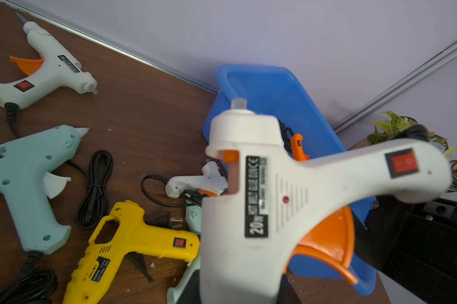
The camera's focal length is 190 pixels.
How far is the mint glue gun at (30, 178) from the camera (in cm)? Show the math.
Physical size ≈ 11.5 cm
Edges: (18, 139), (53, 252)
Apparent size = √((53 - 18)² + (252 - 139)²) = 118 px
Depth = focal length × physical size / apparent size = 190 × 11.5 / 118 = 18.5 cm
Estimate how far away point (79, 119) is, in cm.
27.3
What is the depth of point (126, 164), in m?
0.282
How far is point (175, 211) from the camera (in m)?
0.291
